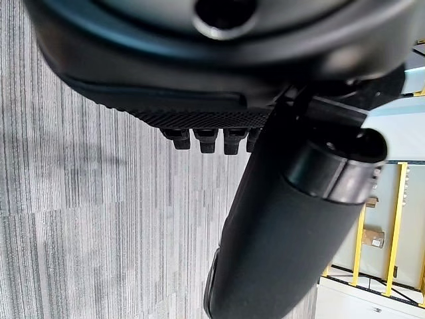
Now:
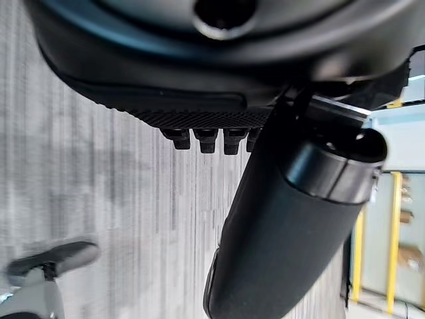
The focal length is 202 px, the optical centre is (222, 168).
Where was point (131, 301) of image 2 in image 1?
[131, 262]
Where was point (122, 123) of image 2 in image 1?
hidden
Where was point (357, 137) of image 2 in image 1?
on the gripper
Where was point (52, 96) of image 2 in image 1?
hidden
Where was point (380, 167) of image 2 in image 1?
on the gripper
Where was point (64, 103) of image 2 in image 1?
hidden
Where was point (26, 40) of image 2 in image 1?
hidden
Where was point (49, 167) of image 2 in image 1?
[62, 140]
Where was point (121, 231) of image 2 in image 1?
[123, 201]
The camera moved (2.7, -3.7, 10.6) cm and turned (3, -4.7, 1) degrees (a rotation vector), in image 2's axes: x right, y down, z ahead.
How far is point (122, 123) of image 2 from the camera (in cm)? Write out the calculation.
Same point in image 1: hidden, so can't triangulate
Depth: about 63.2 cm
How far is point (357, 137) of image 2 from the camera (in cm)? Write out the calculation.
Same point in image 1: it moves with the camera, so can't triangulate
Depth: about 6.2 cm
